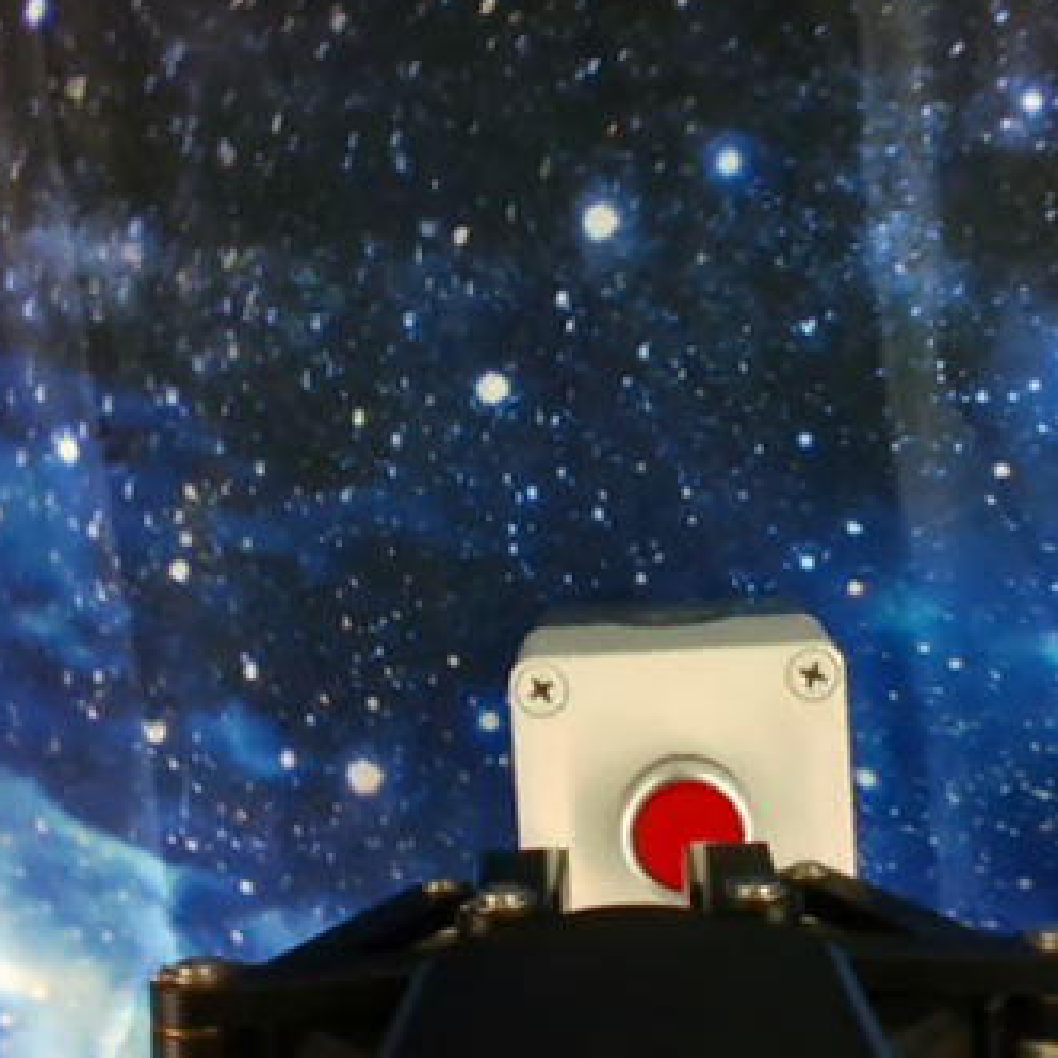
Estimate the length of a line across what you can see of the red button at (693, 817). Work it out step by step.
Real size ≈ 2.3 cm
Edge pixels: (641, 862), (724, 792)
Apparent size = √((724 − 641)² + (862 − 792)²) = 109 px
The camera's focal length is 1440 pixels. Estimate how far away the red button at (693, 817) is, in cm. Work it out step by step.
Depth = focal length × real size / apparent size = 1440 × 2.3 / 109 = 30.4 cm
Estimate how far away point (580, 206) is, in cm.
39.2
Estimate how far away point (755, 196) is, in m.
0.392
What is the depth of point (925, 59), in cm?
38.9
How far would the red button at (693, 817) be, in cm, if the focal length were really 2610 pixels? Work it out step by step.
Depth = focal length × real size / apparent size = 2610 × 2.3 / 109 = 55.1 cm
